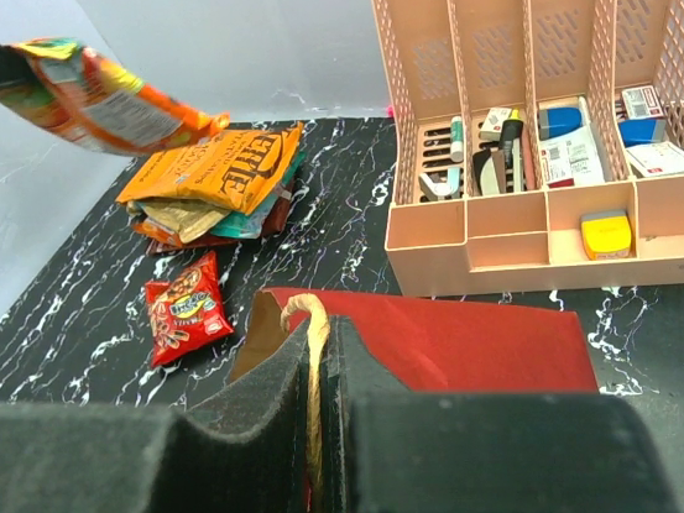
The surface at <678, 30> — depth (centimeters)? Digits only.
53.7
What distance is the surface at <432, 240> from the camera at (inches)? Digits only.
21.5
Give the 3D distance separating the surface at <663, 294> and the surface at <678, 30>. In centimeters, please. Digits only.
30.3
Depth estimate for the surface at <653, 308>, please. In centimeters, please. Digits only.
46.5
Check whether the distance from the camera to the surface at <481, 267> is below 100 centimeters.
Yes
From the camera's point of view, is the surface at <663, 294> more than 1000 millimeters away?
No
